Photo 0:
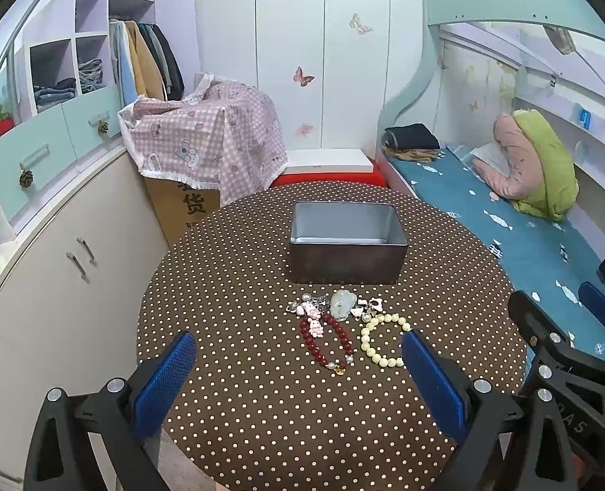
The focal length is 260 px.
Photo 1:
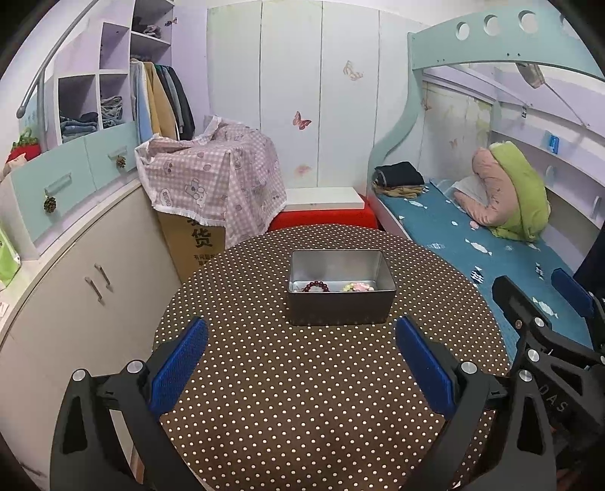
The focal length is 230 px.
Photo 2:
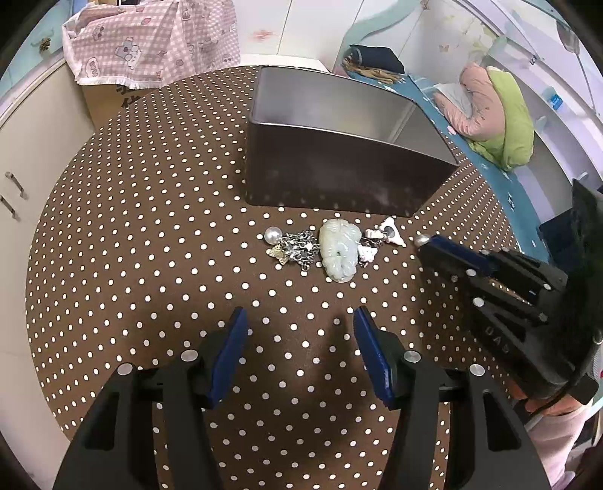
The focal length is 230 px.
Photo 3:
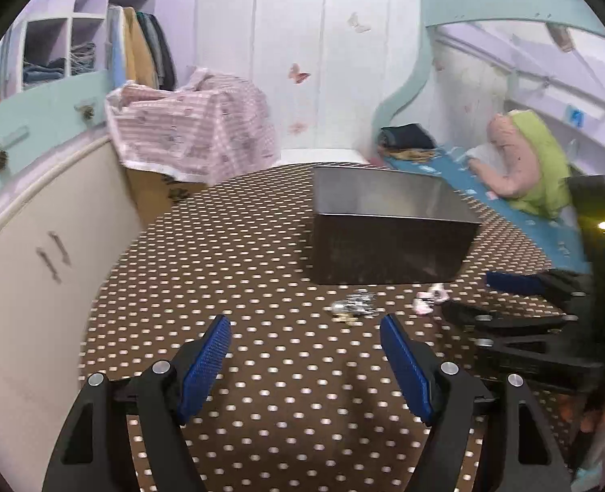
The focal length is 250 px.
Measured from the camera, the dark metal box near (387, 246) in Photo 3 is 185 millimeters away.
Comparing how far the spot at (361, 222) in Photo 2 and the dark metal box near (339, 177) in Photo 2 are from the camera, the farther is the spot at (361, 222) in Photo 2.
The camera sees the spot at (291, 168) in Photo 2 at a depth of 133 millimeters.
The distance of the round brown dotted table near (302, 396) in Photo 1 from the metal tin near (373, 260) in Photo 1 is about 235 millimeters.
